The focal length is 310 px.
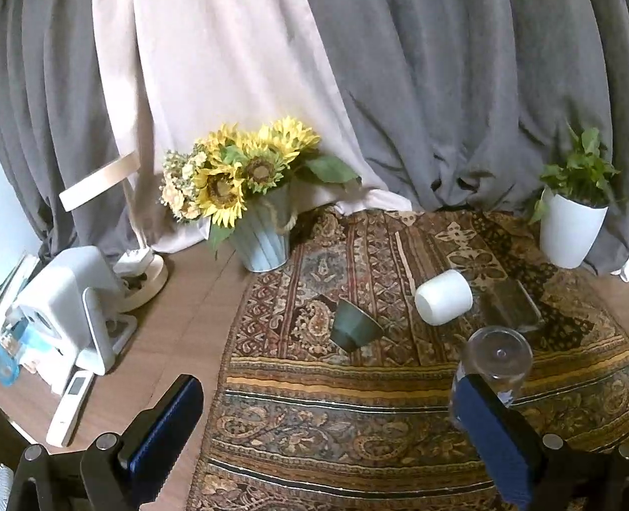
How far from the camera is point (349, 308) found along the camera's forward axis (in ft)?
1.25

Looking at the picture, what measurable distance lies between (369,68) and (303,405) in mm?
533

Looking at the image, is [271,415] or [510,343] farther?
[271,415]

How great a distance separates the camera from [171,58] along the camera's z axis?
481 mm

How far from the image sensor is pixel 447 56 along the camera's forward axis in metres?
0.42

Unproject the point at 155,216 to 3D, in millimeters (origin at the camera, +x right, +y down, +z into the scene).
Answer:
(-408, -110, 718)

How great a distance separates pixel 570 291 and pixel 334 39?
0.64 meters

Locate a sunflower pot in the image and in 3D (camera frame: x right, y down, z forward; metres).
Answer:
[260, 240], at (-0.097, -0.028, 0.544)

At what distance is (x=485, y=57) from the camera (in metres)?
0.38

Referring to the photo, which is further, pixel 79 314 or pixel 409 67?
pixel 409 67

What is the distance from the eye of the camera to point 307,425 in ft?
1.04

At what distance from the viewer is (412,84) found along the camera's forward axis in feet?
1.50

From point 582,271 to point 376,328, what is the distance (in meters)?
0.47

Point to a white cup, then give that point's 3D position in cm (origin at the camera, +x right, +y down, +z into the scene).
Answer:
[444, 296], at (17.5, 5.3, 38.8)

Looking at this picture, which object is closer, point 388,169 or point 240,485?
point 240,485

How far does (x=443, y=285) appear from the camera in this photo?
15.51 inches

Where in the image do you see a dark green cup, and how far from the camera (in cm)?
(354,330), 37.5 cm

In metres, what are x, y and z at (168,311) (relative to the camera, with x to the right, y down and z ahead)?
(-0.283, 0.102, 0.539)

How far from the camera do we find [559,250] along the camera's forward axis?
457mm

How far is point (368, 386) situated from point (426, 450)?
0.363 feet
